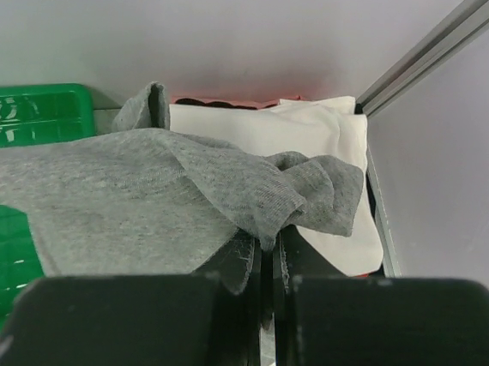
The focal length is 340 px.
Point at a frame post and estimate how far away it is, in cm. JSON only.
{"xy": [446, 39], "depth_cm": 38.6}
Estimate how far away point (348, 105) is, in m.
0.392
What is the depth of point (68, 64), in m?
0.341
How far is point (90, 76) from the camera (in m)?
0.368
